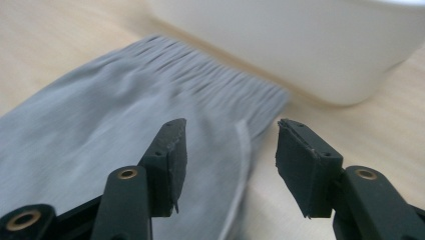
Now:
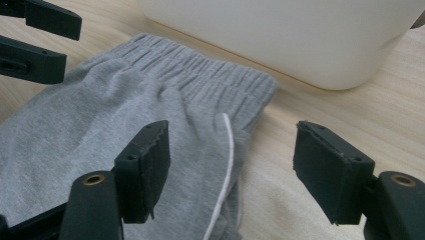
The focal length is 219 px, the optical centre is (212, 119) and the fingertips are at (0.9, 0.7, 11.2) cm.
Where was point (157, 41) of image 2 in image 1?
[171, 44]
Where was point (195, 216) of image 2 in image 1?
[212, 216]
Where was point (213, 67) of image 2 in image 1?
[228, 74]
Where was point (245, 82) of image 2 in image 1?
[261, 91]
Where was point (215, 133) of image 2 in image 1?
[229, 138]
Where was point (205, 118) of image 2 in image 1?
[220, 123]
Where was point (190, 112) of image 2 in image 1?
[205, 116]
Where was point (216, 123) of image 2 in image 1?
[231, 128]
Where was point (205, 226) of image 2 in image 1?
[223, 225]
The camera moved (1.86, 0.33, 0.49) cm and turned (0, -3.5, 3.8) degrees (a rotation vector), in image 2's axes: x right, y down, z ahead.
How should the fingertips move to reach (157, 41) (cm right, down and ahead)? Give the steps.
In image 1: (171, 44)
Lens distortion: small
With the camera's turn undone = (171, 44) rotated by (0, 3.5, -3.8) degrees = (180, 47)
Disparity in x = 180 − 157 = 23 px
Pixels from centre = 180 − 212 = -32 px
Depth = (focal length × move right − pixels from centre × move ahead) ÷ disparity = (219 × 1.86 − (-32) × 0.49) ÷ 23 = (407.34 − (-15.68)) ÷ 23 = 423.02 ÷ 23 = 18.4 cm
Right of the camera = (x − centre x) × depth ÷ focal length = (157 − 212) × 18.4 ÷ 219 = -4.6 cm
Down from the camera = (y − centre y) × depth ÷ focal length = (41 − 119) × 18.4 ÷ 219 = -6.6 cm
From the fingertips = (right, down, depth) − fingertips = (-4.6, -6.6, 18.4) − (0.9, 0.7, 11.2) = (-5.5, -7.3, 7.2) cm
Between the fingers? no
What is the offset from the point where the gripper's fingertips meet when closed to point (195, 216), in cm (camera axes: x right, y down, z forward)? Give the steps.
In image 1: (212, 216)
Lens distortion: small
With the camera's turn undone = (212, 216) rotated by (0, 3.5, -3.8) degrees = (232, 216)
Disparity in x = 232 − 195 = 37 px
Pixels from centre = 232 − 212 = 20 px
Depth = (focal length × move right − pixels from centre × move ahead) ÷ disparity = (219 × 1.86 − 20 × 0.49) ÷ 37 = (407.34 − 9.8) ÷ 37 = 397.54 ÷ 37 = 10.7 cm
Right of the camera = (x − centre x) × depth ÷ focal length = (195 − 212) × 10.7 ÷ 219 = -0.8 cm
Down from the camera = (y − centre y) × depth ÷ focal length = (216 − 119) × 10.7 ÷ 219 = 4.7 cm
From the fingertips = (right, down, depth) − fingertips = (-0.8, 4.7, 10.7) − (0.9, 0.7, 11.2) = (-1.7, 4.0, -0.5) cm
Between the fingers? no
